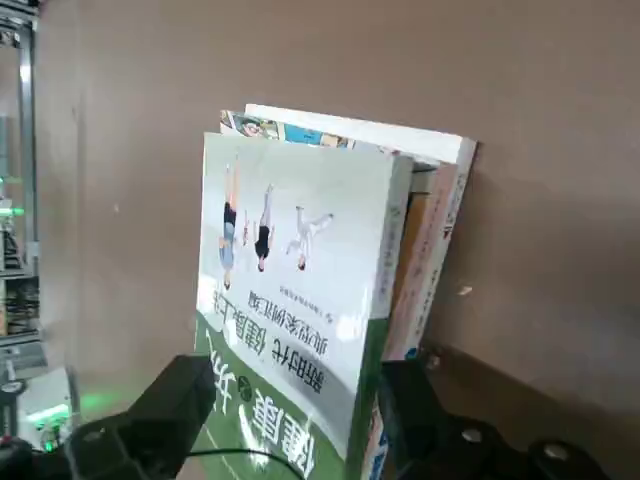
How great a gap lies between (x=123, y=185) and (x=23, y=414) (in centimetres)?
66.8

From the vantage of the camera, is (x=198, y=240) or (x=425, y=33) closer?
(x=425, y=33)

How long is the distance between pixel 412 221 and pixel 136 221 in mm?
469

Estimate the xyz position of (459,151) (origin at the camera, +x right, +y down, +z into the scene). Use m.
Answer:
(0.055, -0.038, 0.157)

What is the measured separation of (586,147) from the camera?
0.439 ft

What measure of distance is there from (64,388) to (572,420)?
111.6 centimetres

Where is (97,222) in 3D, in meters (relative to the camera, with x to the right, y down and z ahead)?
(-0.408, -0.039, 0.695)

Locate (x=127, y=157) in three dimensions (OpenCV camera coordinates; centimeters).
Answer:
(-27.5, -12.2, 54.1)

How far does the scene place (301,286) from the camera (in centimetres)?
17.8

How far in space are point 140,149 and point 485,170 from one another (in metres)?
0.460

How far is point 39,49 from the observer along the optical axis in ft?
3.887

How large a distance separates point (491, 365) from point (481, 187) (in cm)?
7.5

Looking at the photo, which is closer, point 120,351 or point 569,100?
point 569,100

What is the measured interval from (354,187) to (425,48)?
84mm

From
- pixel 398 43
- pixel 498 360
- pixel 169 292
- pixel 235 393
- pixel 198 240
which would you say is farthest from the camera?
pixel 169 292

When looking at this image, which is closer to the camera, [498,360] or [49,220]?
[498,360]

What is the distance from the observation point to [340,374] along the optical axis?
16.0cm

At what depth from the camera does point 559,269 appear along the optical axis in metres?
0.142

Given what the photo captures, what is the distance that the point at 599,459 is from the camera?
135 mm

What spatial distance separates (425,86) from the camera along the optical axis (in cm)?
18.1

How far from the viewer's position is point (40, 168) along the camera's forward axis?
128.7 centimetres

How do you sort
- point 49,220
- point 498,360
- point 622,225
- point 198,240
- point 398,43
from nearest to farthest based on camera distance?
point 622,225 → point 498,360 → point 398,43 → point 198,240 → point 49,220

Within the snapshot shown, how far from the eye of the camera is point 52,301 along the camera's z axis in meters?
1.191
